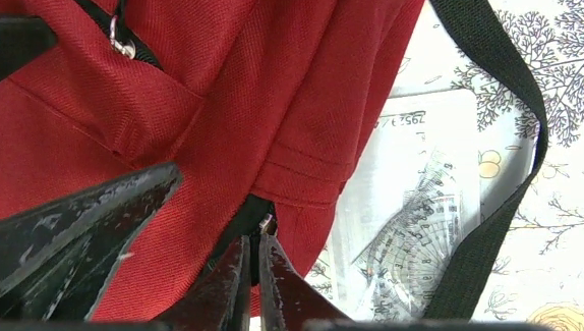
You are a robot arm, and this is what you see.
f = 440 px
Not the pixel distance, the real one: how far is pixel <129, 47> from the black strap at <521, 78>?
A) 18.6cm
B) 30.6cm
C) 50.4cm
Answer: A) 18.6cm
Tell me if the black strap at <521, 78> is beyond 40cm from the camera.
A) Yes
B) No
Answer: B) No
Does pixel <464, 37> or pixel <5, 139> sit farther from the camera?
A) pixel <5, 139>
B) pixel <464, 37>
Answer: B) pixel <464, 37>
